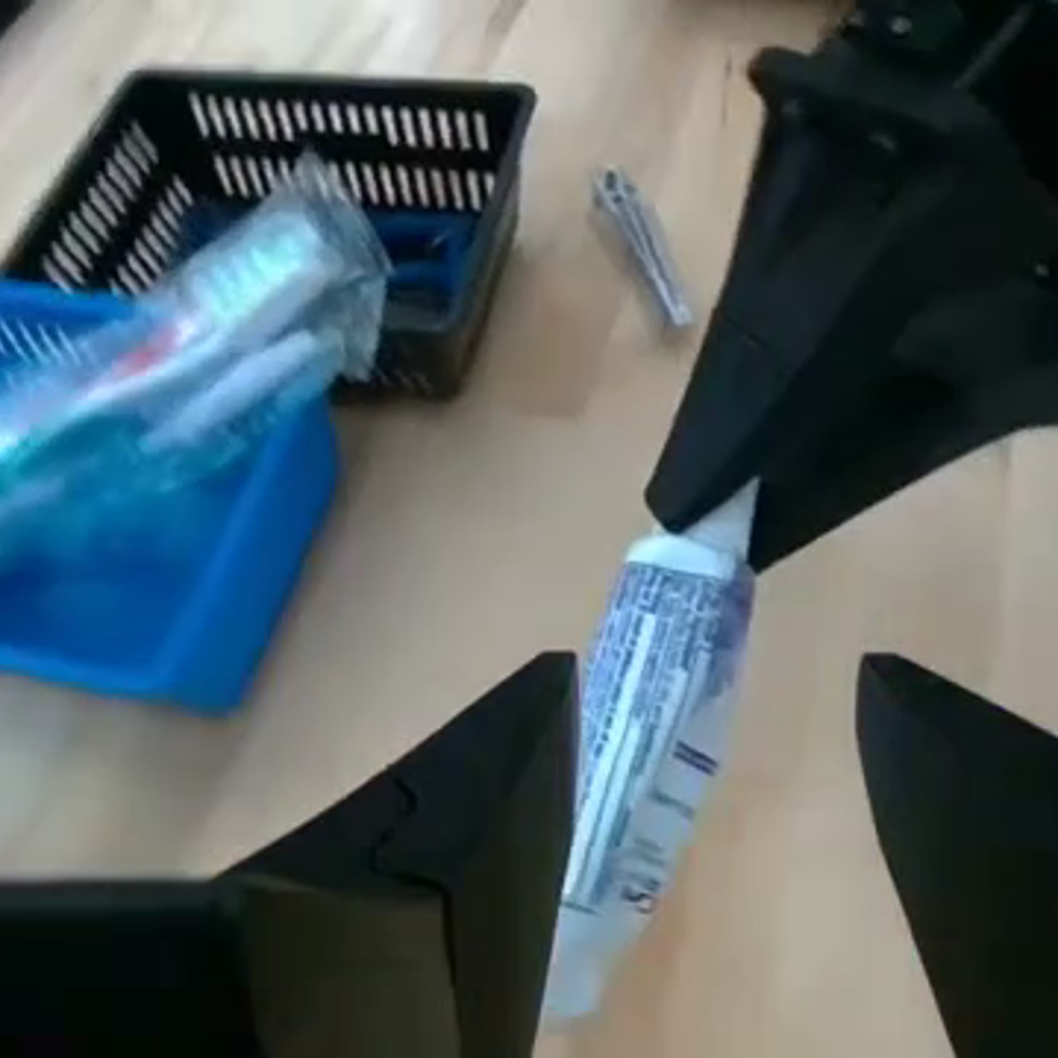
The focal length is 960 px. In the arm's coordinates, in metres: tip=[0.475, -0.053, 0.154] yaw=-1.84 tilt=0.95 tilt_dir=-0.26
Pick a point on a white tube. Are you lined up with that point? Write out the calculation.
White tube: pixel (671, 636)
Going straight down, the gripper lands at: (696, 963)
Offset right in the image ≈ -0.006 m
Offset up in the image ≈ 0.028 m
Image right, in the arm's axes = (cos(yaw), sin(yaw)) = (cos(-1.84), sin(-1.84)) = (-0.266, -0.964)
Image up, in the arm's axes = (-sin(yaw), cos(yaw)) = (0.964, -0.266)
Move = offset right * image right + offset up * image up = -0.006 * (-0.266, -0.964) + 0.028 * (0.964, -0.266) = (0.029, -0.002) m
Target = tip + move = (0.475, -0.053) + (0.029, -0.002) = (0.504, -0.055) m
Length of the move = sqrt(0.029^2 + (-0.002)^2) = 0.029 m
Lined up (within 0.02 m)? 0.029 >= 0.02, so no
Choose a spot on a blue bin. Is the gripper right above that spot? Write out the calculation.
Blue bin: pixel (72, 618)
Going straight down, the gripper lands at: (696, 963)
Offset right in the image ≈ -0.187 m
Offset up in the image ≈ 0.098 m
Image right, in the arm's axes = (cos(yaw), sin(yaw)) = (cos(-1.84), sin(-1.84)) = (-0.266, -0.964)
Image up, in the arm's axes = (-sin(yaw), cos(yaw)) = (0.964, -0.266)
Move = offset right * image right + offset up * image up = -0.187 * (-0.266, -0.964) + 0.098 * (0.964, -0.266) = (0.144, 0.154) m
Target = tip + move = (0.475, -0.053) + (0.144, 0.154) = (0.619, 0.101) m
Length of the move = sqrt(0.144^2 + 0.154^2) = 0.211 m
Lined up (within 0.02 m)? 0.211 >= 0.02, so no
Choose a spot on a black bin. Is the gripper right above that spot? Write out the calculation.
Black bin: pixel (201, 133)
Going straight down, the gripper lands at: (696, 963)
Offset right in the image ≈ -0.176 m
Offset up in the image ≈ 0.281 m
Image right, in the arm's axes = (cos(yaw), sin(yaw)) = (cos(-1.84), sin(-1.84)) = (-0.266, -0.964)
Image up, in the arm's axes = (-sin(yaw), cos(yaw)) = (0.964, -0.266)
Move = offset right * image right + offset up * image up = -0.176 * (-0.266, -0.964) + 0.281 * (0.964, -0.266) = (0.318, 0.095) m
Target = tip + move = (0.475, -0.053) + (0.318, 0.095) = (0.793, 0.042) m
Length of the move = sqrt(0.318^2 + 0.095^2) = 0.332 m
Lined up (within 0.02 m)? 0.332 >= 0.02, so no
